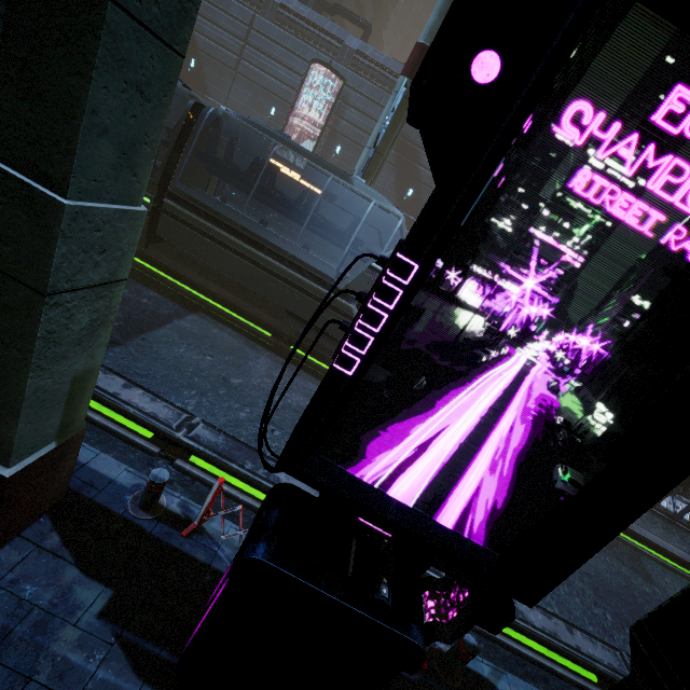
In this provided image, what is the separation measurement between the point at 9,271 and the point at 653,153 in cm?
375

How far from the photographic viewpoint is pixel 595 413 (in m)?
1.93

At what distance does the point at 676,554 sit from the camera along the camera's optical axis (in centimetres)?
1310

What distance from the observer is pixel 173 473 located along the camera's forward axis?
20.5 feet

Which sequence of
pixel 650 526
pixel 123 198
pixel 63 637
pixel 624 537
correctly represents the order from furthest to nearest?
1. pixel 650 526
2. pixel 624 537
3. pixel 63 637
4. pixel 123 198

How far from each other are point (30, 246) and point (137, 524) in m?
3.56

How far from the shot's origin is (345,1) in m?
34.1

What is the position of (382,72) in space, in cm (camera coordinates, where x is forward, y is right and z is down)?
(2386, 257, -1883)

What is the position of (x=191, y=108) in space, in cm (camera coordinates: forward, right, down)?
(1020, -454, -699)

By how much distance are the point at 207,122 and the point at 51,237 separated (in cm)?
1138

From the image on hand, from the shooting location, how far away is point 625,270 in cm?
168

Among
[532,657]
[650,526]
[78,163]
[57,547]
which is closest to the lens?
[78,163]

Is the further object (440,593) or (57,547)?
(57,547)

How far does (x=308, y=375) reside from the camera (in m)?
12.1

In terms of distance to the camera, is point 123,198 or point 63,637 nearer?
point 123,198

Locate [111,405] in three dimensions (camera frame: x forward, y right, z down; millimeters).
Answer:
(6191, -4189, 1093)

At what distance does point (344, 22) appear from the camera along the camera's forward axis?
36.2 m

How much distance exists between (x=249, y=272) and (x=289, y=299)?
5.02 feet

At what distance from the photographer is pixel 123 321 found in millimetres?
9453

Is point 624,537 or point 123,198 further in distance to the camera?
point 624,537

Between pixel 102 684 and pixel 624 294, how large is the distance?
499cm

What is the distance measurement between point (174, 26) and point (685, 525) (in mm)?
22775

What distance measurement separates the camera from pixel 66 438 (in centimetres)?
346
